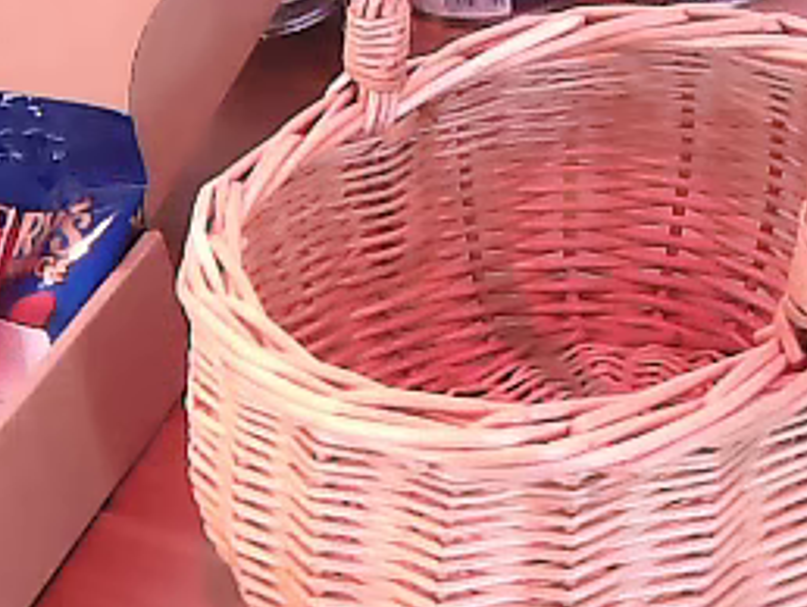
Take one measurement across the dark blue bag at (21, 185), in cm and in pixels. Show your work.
Physical span ≈ 7.6 cm
Opposite edges: (10, 316), (30, 98)
Span in the image = √((30 − 10)² + (316 − 98)²) = 219 px
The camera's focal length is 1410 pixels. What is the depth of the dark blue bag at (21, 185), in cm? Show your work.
Depth = focal length × physical span / span in the image = 1410 × 7.6 / 219 = 48.9 cm
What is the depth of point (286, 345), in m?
0.340
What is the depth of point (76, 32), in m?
0.577
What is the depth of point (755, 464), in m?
0.329
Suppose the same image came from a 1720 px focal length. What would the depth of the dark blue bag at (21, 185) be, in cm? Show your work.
Depth = focal length × physical span / span in the image = 1720 × 7.6 / 219 = 59.7 cm
